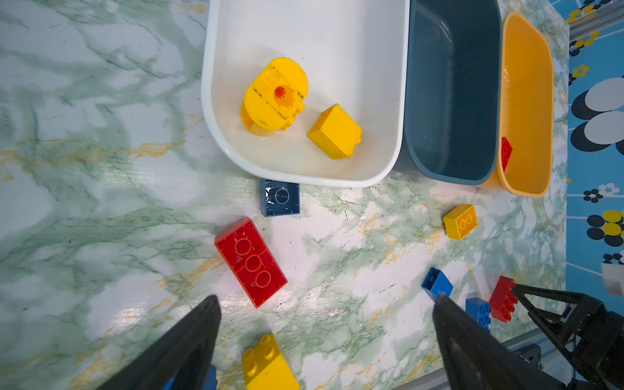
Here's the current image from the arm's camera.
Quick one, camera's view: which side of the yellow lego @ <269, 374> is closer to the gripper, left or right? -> Right.
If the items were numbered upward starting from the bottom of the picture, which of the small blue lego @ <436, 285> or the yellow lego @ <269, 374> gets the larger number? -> The small blue lego.
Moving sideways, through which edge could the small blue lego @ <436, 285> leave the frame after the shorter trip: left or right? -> Right.
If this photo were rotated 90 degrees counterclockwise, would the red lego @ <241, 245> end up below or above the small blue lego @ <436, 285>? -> Below.
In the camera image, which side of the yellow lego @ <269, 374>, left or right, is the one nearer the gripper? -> Right.
